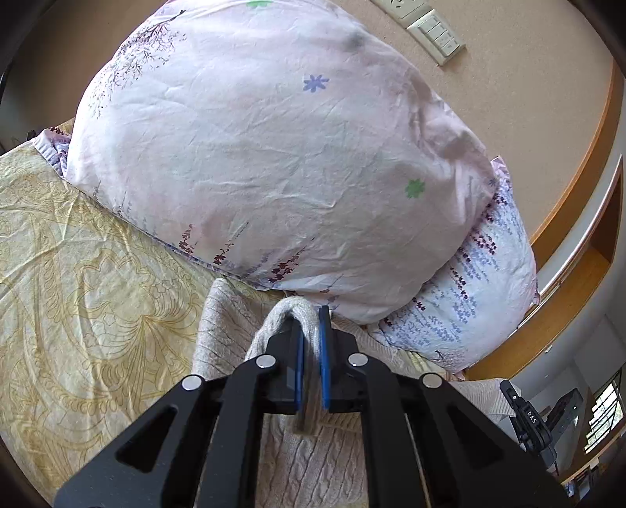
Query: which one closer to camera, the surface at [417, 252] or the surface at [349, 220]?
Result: the surface at [349, 220]
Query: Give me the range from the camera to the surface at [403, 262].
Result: 0.273 metres
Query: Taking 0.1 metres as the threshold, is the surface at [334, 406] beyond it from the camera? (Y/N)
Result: N
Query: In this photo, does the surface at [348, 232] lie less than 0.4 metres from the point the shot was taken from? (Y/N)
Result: Y
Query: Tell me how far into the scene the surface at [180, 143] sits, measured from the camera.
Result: 0.152 metres
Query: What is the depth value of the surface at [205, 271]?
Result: 0.241 metres
